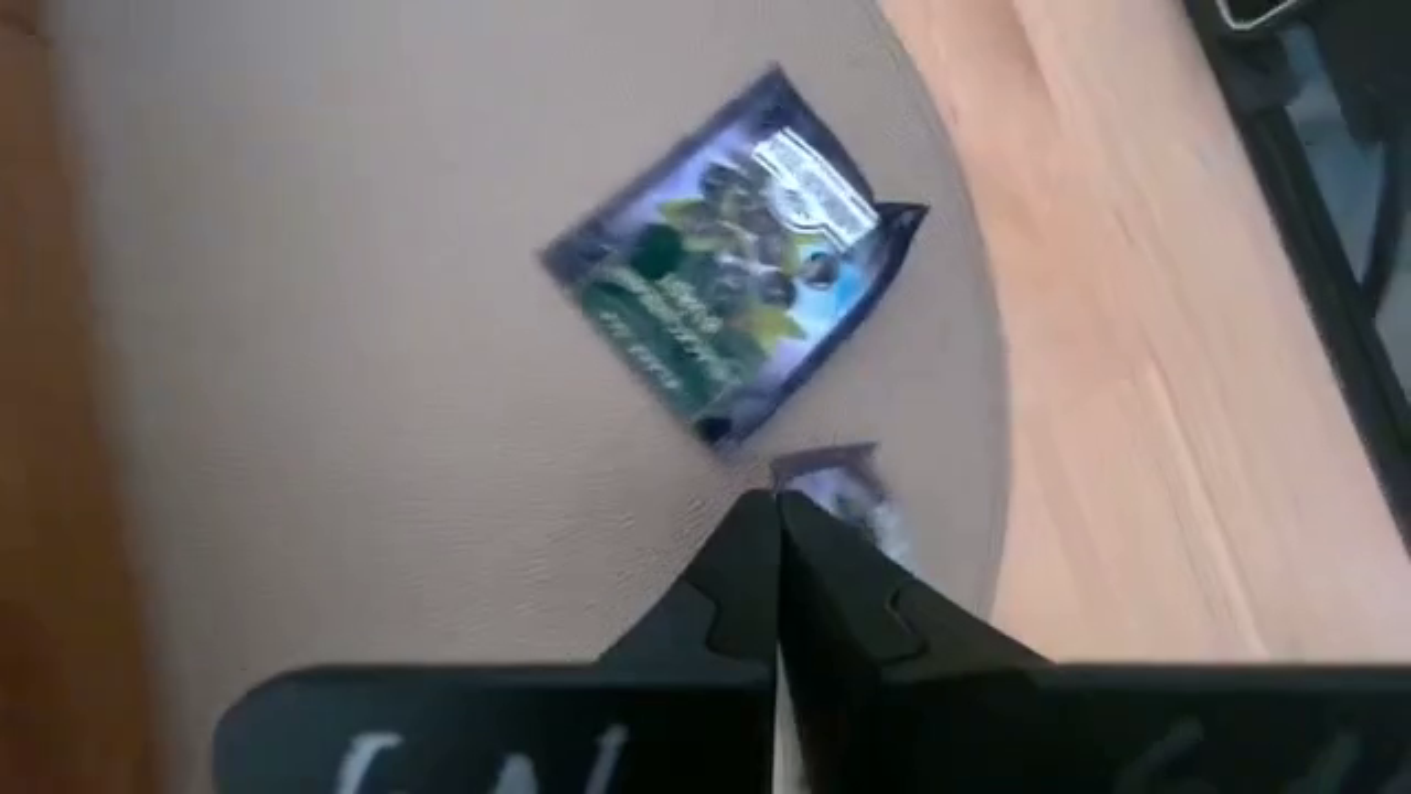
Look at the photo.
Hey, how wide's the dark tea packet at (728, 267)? Best guess: 7.3 centimeters.
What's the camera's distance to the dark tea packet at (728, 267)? Estimated at 16.9 centimeters.
